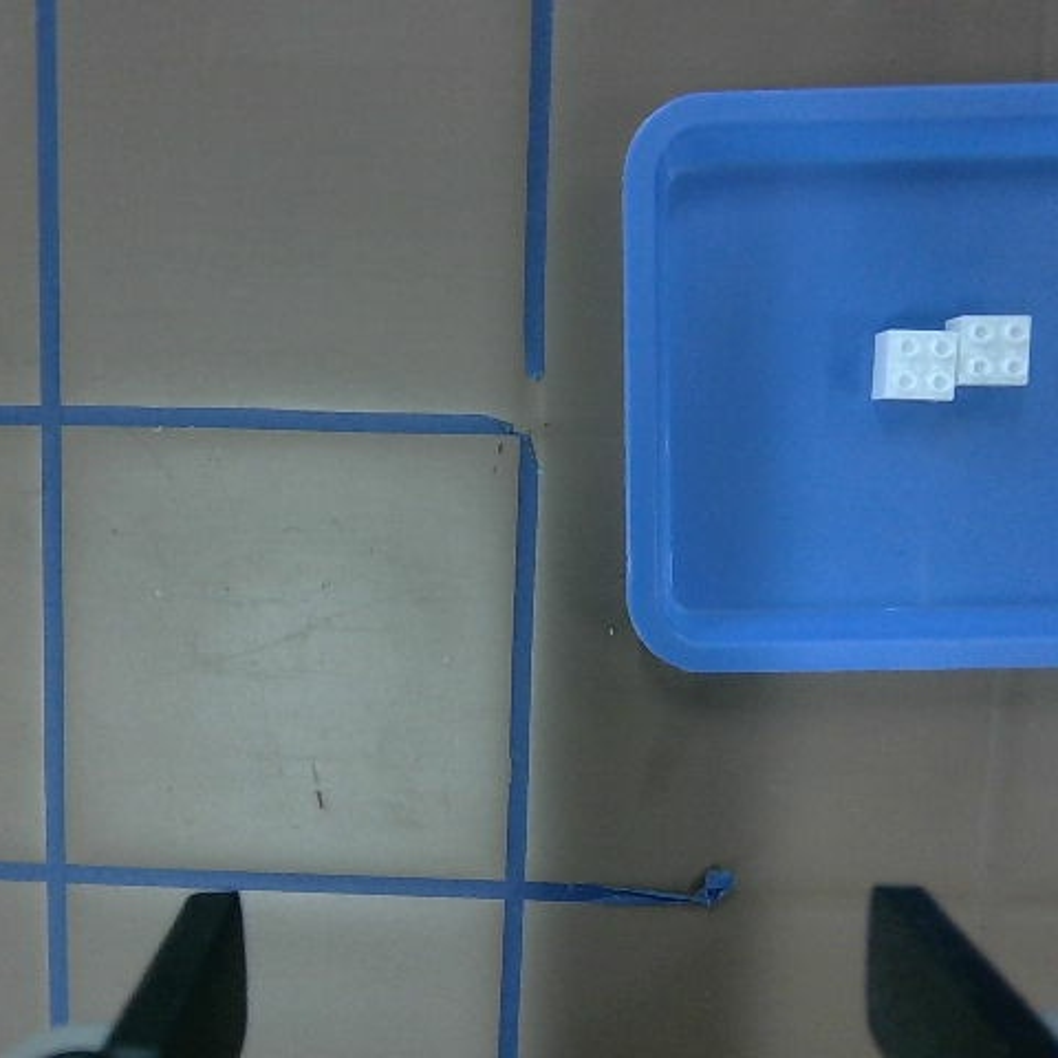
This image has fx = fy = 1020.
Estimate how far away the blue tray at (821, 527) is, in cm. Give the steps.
Physical size ≈ 26.2 cm
Opposite edges: (902, 88), (907, 665)
Apparent size = sqrt((907 - 902)^2 + (665 - 88)^2) = 577 px
Distance = focal length * physical size / apparent size = 1020 * 26.2 / 577 = 46.3 cm
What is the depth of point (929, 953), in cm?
12.6
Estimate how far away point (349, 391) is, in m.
0.51
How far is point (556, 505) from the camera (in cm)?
50.7
